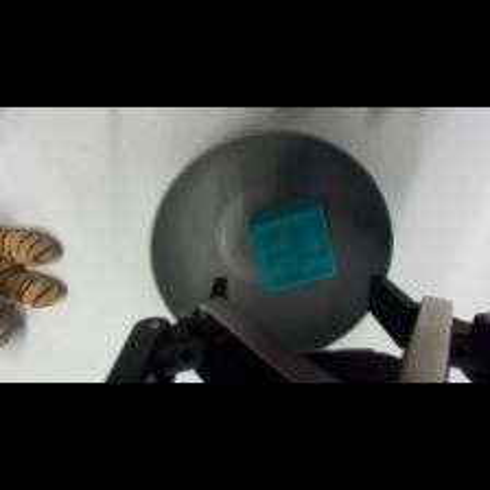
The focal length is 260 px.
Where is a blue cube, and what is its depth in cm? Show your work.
Pixel: (292, 241)
Opposite edges: (257, 253), (329, 235)
Size in pixels = √((329 - 257)² + (253 - 235)²) = 74 px
True size ≈ 5.3 cm
Distance = focal length · true size / size in pixels = 260 · 5.3 / 74 = 18.6 cm
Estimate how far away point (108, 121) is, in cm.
21.5
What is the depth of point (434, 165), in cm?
22.7
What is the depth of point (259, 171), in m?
0.213
